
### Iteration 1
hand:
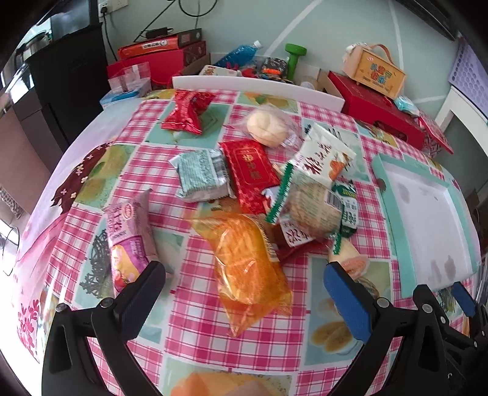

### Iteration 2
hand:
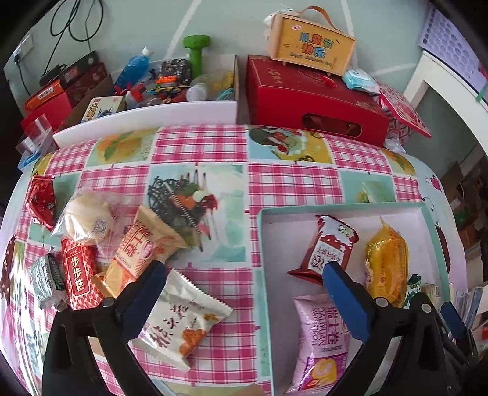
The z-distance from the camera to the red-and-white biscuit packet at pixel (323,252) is 16.8 centimeters.

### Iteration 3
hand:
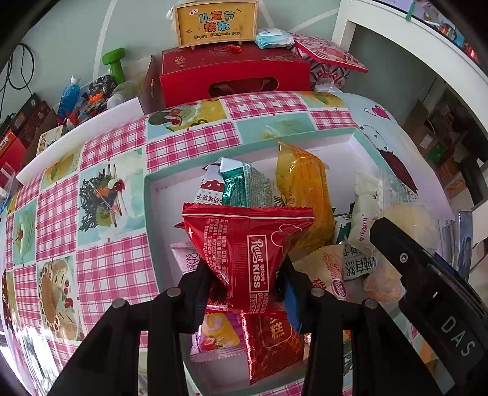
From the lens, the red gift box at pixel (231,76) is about 30.7 centimeters away.
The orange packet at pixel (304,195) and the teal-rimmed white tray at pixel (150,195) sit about 15.3 centimeters from each other.
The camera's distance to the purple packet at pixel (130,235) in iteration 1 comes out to 14.5 centimeters.
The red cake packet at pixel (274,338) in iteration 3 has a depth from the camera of 12.0 centimeters.
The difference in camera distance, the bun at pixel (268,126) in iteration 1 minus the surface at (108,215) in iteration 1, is 6.6 centimeters.
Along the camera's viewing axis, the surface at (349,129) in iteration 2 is 34.2 centimeters out.
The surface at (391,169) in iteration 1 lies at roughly 26.8 centimeters from the camera.
